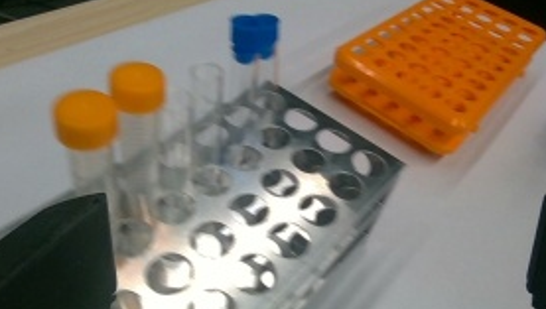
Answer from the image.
closer: the metal tube rack at <259, 229> or the empty orange rack at <440, 61>: The metal tube rack.
the point at <377, 50> behind the point at <237, 270> (depth): 8in.
distant one of the point at <245, 260>, the point at <412, 233>: The point at <412, 233>.
the point at <34, 67> depth: 14in.
larger camera distance the point at <4, 20> or the point at <95, 235>: The point at <4, 20>.
